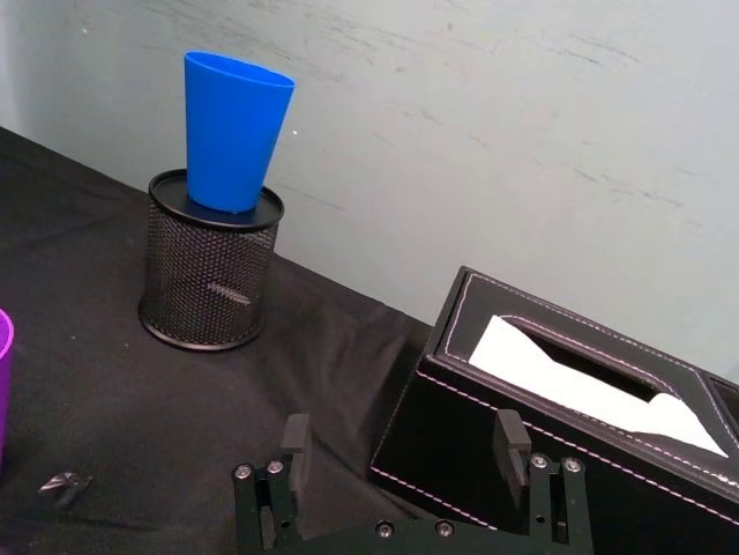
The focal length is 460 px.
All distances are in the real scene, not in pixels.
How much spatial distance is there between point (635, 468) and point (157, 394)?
25.2 cm

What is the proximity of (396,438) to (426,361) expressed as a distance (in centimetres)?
5.3

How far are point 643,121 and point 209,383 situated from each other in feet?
1.946

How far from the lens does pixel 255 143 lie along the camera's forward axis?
26.1 centimetres

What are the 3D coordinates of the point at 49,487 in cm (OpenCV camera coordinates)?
(-14.4, 9.4, 20.3)

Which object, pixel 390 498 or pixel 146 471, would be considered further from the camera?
pixel 390 498

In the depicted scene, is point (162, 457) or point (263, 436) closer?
point (162, 457)

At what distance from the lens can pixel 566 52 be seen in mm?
567

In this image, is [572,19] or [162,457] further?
[572,19]

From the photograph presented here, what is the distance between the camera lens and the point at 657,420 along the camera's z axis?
0.225 metres

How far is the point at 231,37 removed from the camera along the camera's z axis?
68.6 cm

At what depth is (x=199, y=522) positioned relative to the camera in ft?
0.691

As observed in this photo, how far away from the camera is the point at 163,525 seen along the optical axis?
0.204 meters

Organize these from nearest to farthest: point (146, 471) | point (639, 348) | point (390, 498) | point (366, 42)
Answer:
point (146, 471)
point (390, 498)
point (639, 348)
point (366, 42)

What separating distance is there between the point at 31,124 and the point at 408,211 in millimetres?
760

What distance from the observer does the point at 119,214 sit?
422mm

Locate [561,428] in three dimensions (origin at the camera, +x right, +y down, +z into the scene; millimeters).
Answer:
(87, 67, 203)

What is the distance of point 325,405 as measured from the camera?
0.978ft

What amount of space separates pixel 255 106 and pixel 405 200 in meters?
0.474

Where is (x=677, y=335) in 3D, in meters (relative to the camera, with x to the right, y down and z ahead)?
(0.455, 0.085, 0.665)

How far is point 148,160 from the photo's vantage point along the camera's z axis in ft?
2.698

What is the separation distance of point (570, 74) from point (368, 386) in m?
0.491

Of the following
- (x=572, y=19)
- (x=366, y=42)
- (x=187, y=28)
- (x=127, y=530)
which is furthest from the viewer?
(x=187, y=28)
